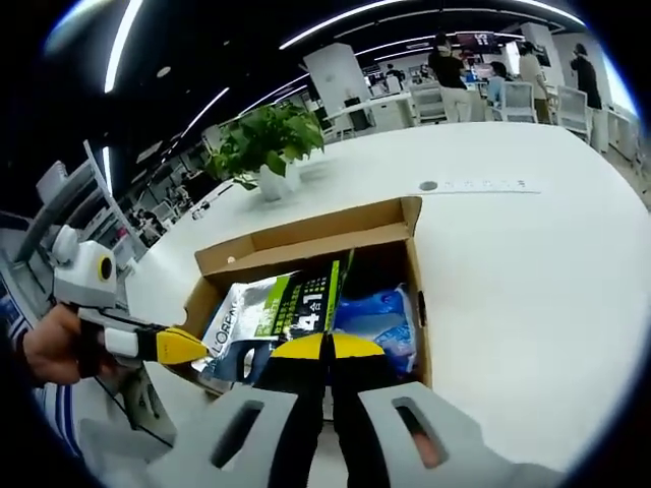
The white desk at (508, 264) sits 0.20 meters from the camera.
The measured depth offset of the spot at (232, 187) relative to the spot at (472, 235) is 0.97 meters.
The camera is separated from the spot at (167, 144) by 4.36 meters.
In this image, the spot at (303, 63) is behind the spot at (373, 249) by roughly 4.02 meters.
